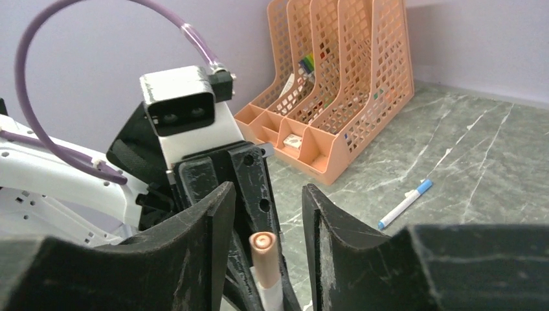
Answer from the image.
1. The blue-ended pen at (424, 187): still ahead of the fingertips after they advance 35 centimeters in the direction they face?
No.
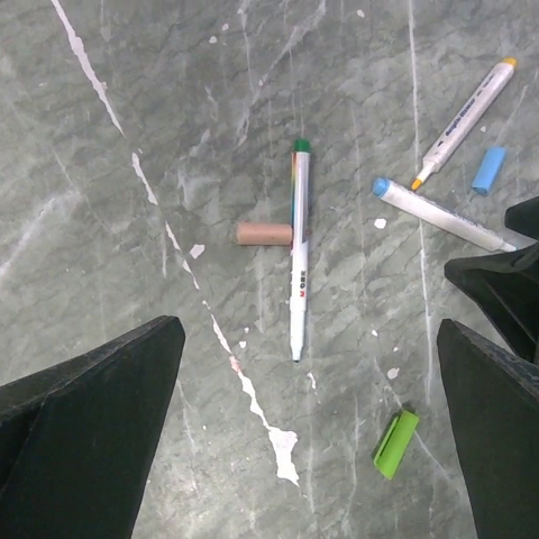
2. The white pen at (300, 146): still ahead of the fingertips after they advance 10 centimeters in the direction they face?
Yes.
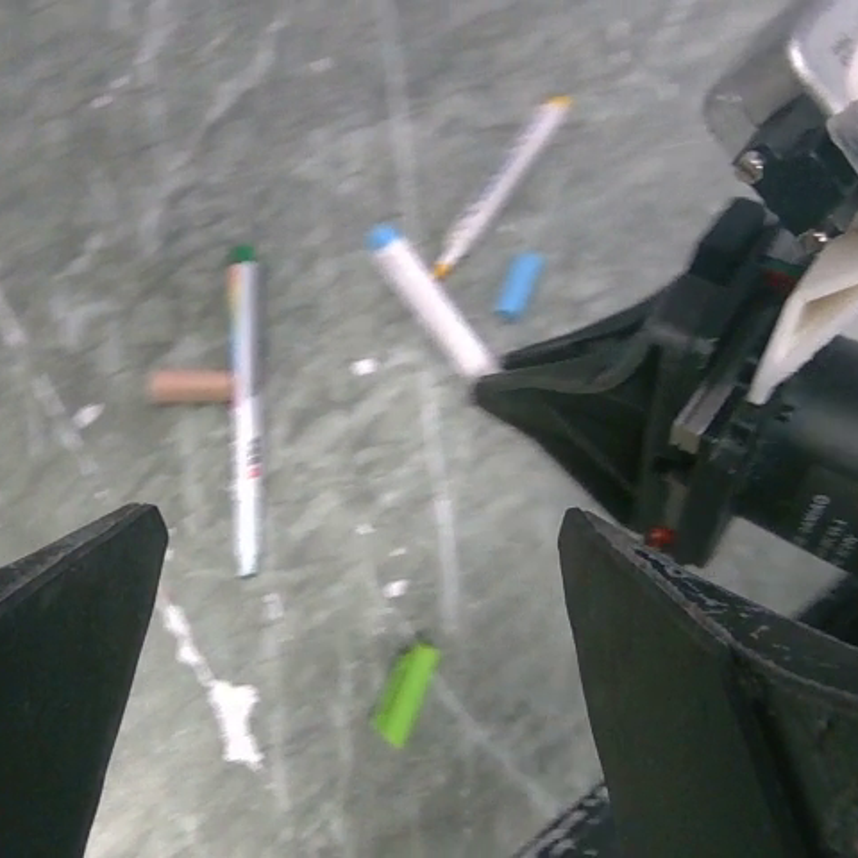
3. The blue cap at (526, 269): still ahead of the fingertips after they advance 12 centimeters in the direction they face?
Yes.
